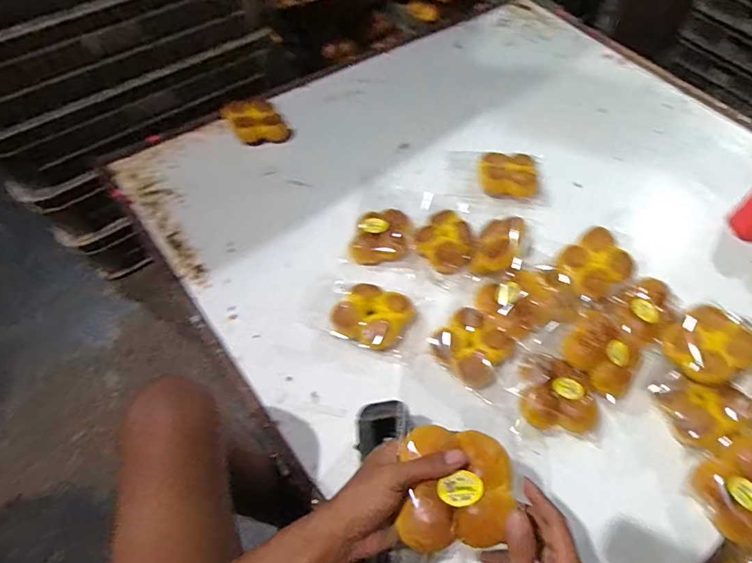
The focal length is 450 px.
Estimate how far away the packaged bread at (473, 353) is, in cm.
71.8
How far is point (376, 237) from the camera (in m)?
0.80
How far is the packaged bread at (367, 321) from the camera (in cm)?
73.4
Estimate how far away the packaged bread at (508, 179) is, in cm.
88.3
